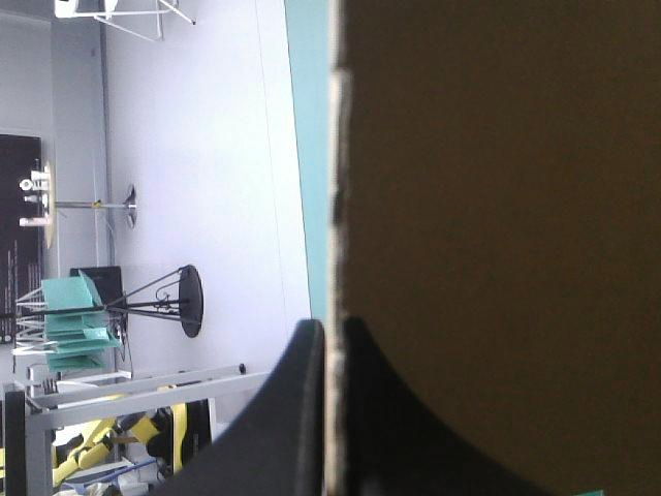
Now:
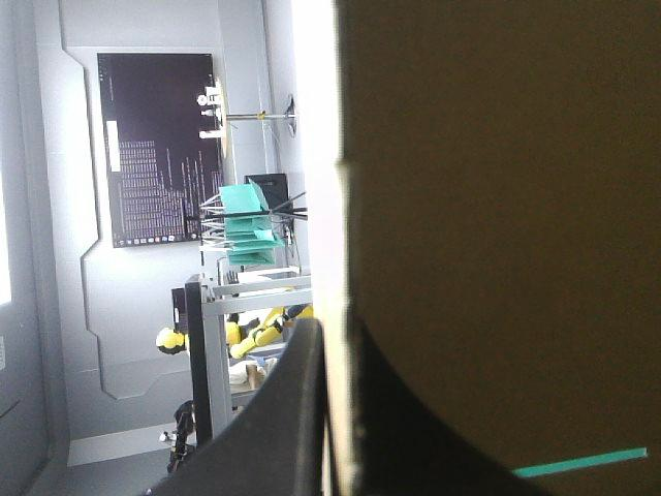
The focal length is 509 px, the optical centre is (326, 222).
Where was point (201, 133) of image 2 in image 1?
[22, 221]
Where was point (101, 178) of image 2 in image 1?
out of view
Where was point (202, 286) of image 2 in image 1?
[26, 396]
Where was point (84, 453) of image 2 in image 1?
out of view
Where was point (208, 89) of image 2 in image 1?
[33, 173]
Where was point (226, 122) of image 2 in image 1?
[54, 209]
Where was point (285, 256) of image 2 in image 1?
[114, 359]
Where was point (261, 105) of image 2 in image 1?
[96, 194]
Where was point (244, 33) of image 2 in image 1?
[81, 119]
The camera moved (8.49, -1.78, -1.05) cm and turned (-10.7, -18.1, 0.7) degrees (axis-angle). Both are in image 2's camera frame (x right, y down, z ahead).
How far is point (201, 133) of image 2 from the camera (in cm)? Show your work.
Match in image 1: (22, 221)
Lens distortion: small
With the camera's turn undone = (22, 221) rotated by (10.7, 18.1, -0.7) degrees = (208, 132)
Shift in x = 208 - 201 = 7 px, too small to triangulate
Depth: about 545.0 cm
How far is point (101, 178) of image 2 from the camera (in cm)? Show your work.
Match in image 1: out of view, so can't triangulate
Depth: about 526.1 cm
